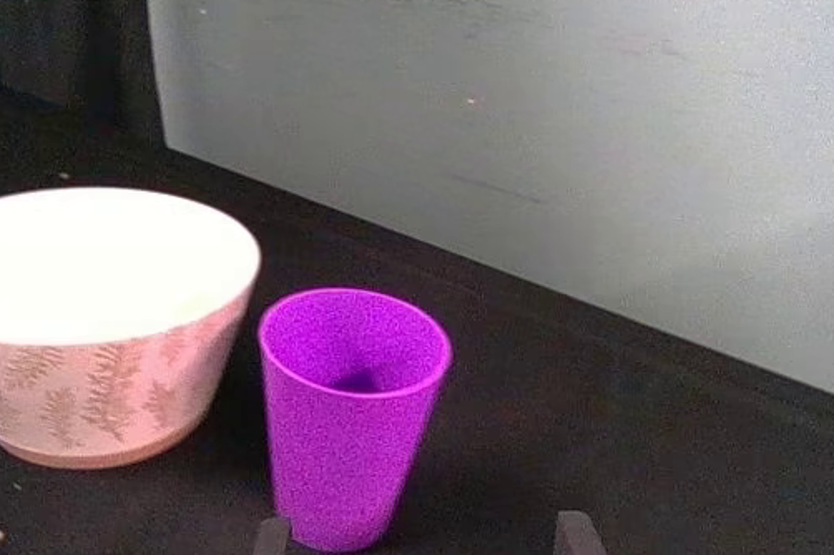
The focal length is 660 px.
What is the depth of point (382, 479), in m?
0.221
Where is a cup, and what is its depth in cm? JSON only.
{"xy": [356, 361], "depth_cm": 25.8}
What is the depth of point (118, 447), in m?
0.254
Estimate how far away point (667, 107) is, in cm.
64.3
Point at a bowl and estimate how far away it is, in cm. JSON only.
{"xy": [78, 311], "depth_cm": 32.1}
